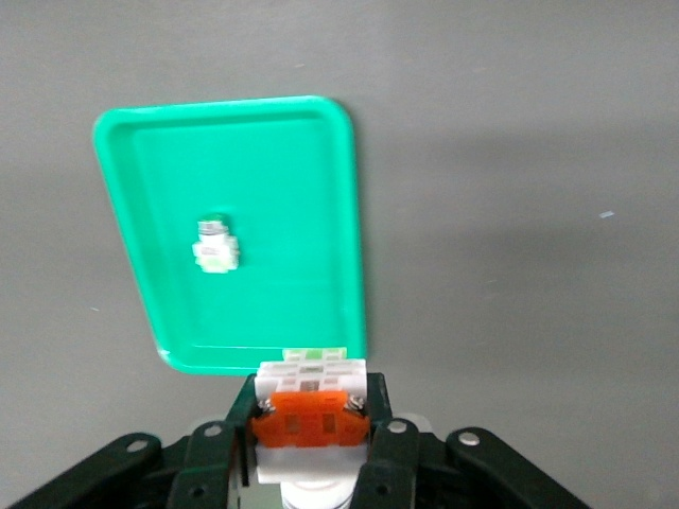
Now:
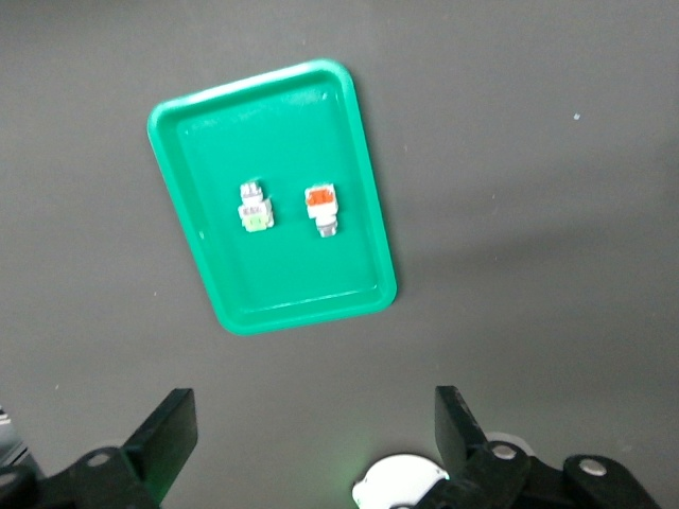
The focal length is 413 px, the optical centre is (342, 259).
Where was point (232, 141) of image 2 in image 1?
[199, 165]
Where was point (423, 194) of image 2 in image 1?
[412, 263]
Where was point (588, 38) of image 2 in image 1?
[640, 127]
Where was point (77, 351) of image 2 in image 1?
[2, 353]
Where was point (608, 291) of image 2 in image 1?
[592, 393]
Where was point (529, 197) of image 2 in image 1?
[531, 287]
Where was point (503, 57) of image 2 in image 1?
[535, 129]
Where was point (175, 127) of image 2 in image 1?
[129, 138]
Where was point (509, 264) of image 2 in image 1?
[493, 350]
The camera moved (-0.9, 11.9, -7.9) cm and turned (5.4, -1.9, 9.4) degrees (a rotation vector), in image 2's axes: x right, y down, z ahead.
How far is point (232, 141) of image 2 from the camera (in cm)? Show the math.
Same point in image 1: (199, 165)
Lens distortion: small
With the camera's turn undone = (199, 165) rotated by (-5.4, 1.9, -9.4) degrees = (206, 229)
Parallax in y = 229 - 141 = 88 px
Pixels from centre = 229 - 259 = -30 px
Depth = (focal length × move down - pixels from centre × move ahead) / parallax = (413 × 11.9 - (-30) × (-7.9)) / 88 = (4914.7 - 237) / 88 = 4677.7 / 88 = 53.2 cm
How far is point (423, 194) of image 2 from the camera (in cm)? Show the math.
Same point in image 1: (412, 263)
Lens distortion: small
With the camera's turn undone = (412, 263) rotated by (-5.4, 1.9, -9.4) degrees = (429, 289)
Parallax in y = 289 - 194 = 95 px
Pixels from centre = 289 - 259 = 30 px
Depth = (focal length × move down - pixels from centre × move ahead) / parallax = (413 × 11.9 - 30 × (-7.9)) / 95 = (4914.7 - (-237)) / 95 = 5151.7 / 95 = 54.2 cm
